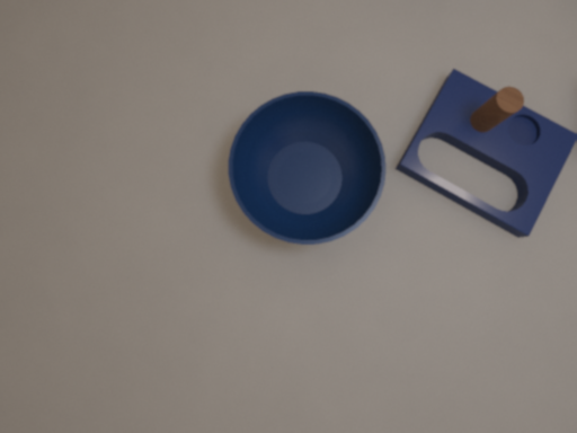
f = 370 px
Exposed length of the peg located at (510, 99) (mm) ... 38
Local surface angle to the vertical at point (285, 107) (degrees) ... 20
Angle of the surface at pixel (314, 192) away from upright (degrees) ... 90
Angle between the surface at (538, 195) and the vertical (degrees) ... 90
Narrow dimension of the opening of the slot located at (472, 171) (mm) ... 35
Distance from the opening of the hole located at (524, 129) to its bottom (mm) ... 5
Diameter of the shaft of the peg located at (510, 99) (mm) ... 19
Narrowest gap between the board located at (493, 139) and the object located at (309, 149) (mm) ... 25
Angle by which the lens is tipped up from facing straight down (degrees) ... 8
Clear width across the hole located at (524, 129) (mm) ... 26
